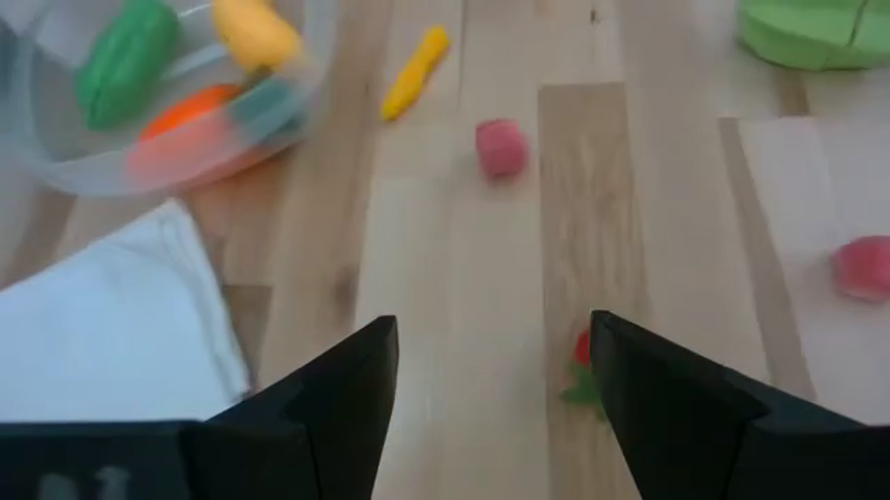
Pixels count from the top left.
Moving the banana near column 260, row 40 horizontally to reach the white cloth near column 121, row 353: right or left? Left
As seen in the frame, should the banana near column 260, row 40 be carried up or down to reach the white cloth near column 121, row 353? Down
Would the gripper's fingertips be short of the banana near column 260, row 40 after a 0.09 m push forward? (yes/no) Yes
